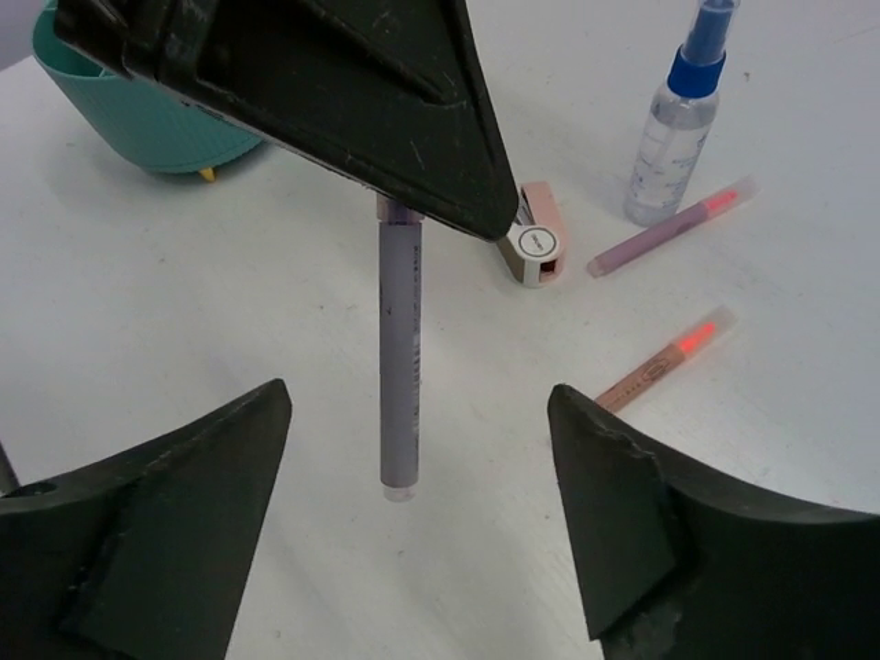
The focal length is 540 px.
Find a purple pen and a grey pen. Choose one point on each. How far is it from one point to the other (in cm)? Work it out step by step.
Purple pen: at (737, 193), depth ≈ 32.9 cm
Grey pen: at (402, 223), depth ≈ 13.0 cm
Difference across the image ≈ 20.2 cm
Depth difference = 32.9 − 13.0 = 19.9 cm
Total distance = √(difference across the image² + depth difference²) = √(20.2² + 19.9²) = 28.4 cm
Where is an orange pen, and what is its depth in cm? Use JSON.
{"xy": [717, 323], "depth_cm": 29.4}
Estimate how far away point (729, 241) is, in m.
0.32
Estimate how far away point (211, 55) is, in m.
0.09
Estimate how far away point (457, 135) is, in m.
0.12
